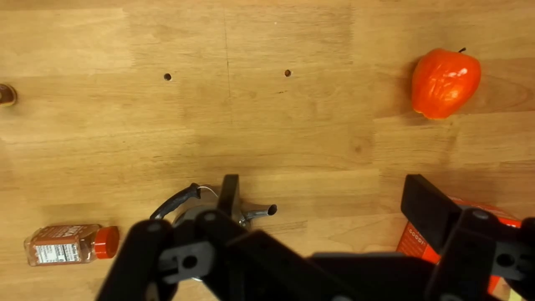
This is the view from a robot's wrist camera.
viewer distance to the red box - 19 in
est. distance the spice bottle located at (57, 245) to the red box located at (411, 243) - 20 in
